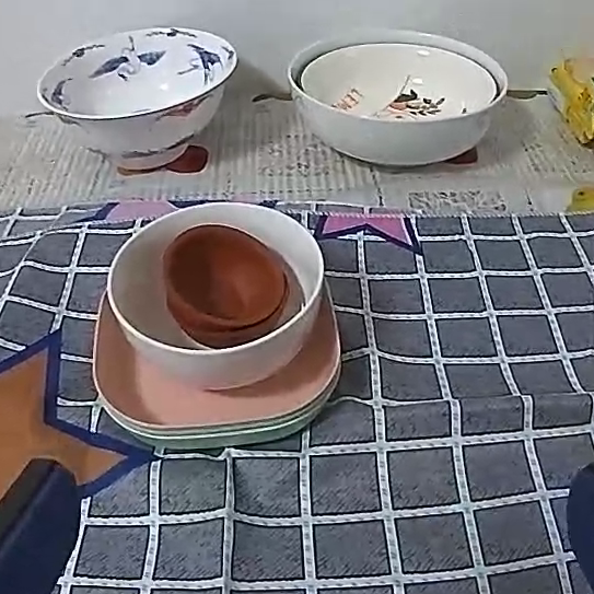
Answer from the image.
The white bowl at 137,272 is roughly 121 mm across.
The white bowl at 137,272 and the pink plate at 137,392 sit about 69 mm from each other.
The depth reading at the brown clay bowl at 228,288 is 400 mm.
